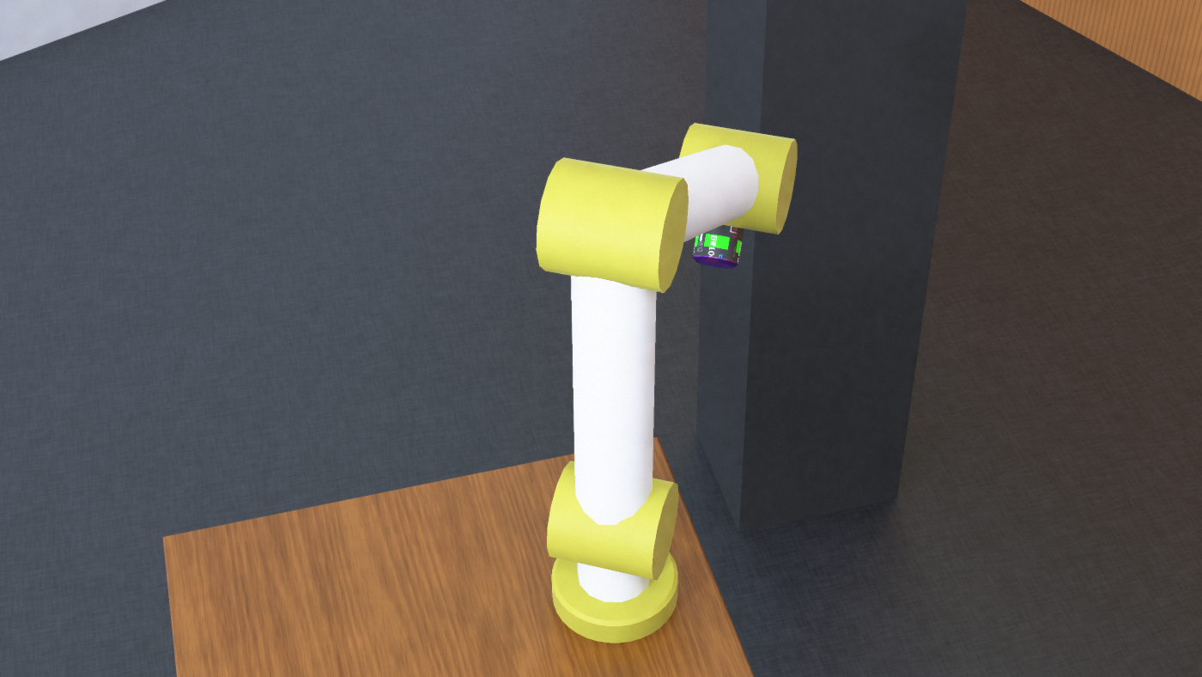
How far does the spot at (575, 273) sit from the spot at (1121, 299)? (Unit: m) Answer in a sentence.
The distance is about 2.32 meters.
Estimate how far from the lens the spot at (575, 273) is. (Unit: m) Tell me briefly.
1.50 meters, roughly.
Say the depth of the spot at (633, 624). (Unit: m) Tell me briefly.
Approximately 1.75 meters.
I want to know how far the spot at (88, 137) is from the camera. (Unit: m) Tell me briefly.
4.04 meters from the camera.
